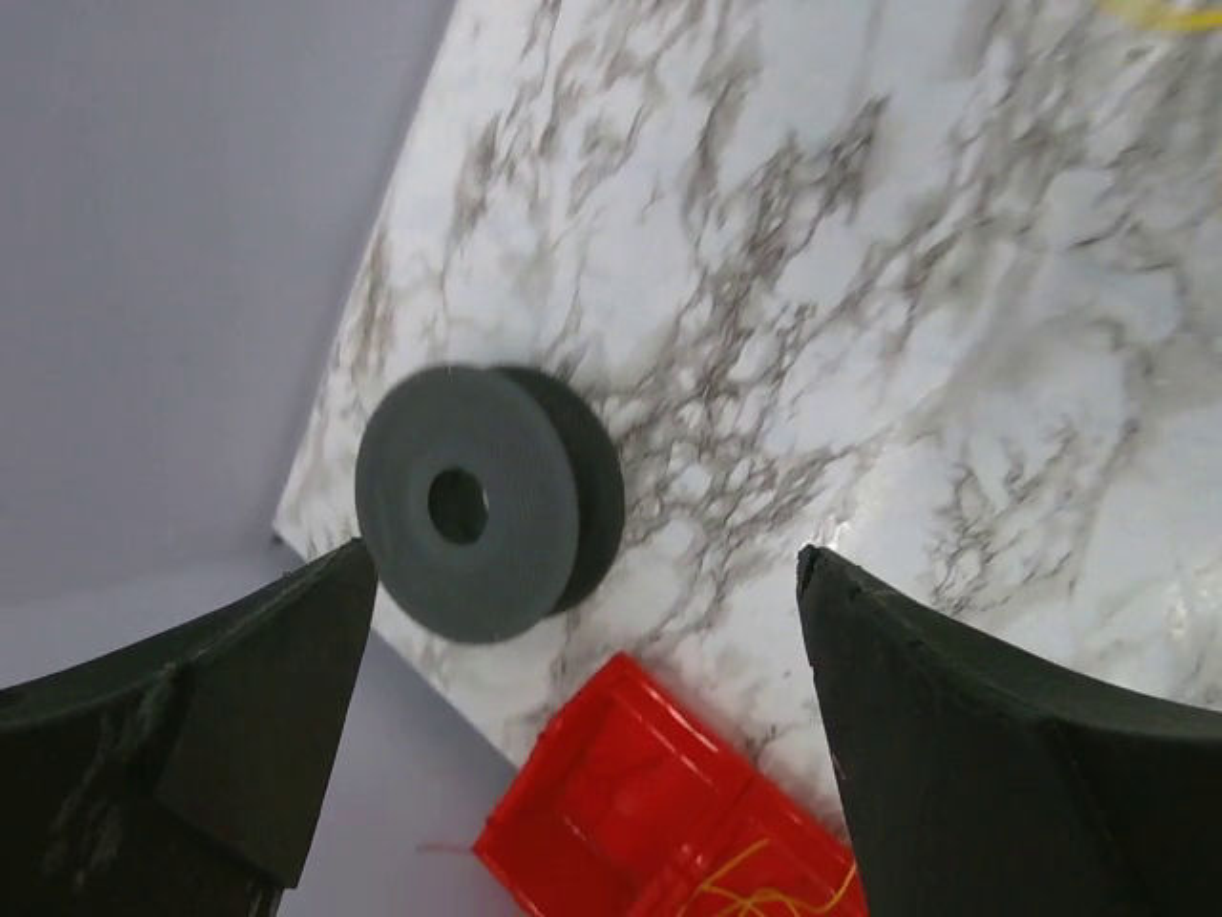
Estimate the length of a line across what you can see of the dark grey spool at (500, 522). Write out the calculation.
Physical span ≈ 18.8 cm
Edges: (435, 368), (541, 619)
Span in the image = √((541 - 435)² + (619 - 368)²) = 272 px
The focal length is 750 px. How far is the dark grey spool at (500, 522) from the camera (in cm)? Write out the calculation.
Depth = focal length · physical span / span in the image = 750 · 18.8 / 272 = 51.8 cm
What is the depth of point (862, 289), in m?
0.443
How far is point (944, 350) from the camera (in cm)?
42.5
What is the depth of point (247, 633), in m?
0.098
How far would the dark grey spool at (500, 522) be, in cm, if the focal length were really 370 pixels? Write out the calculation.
Depth = focal length · physical span / span in the image = 370 · 18.8 / 272 = 25.6 cm
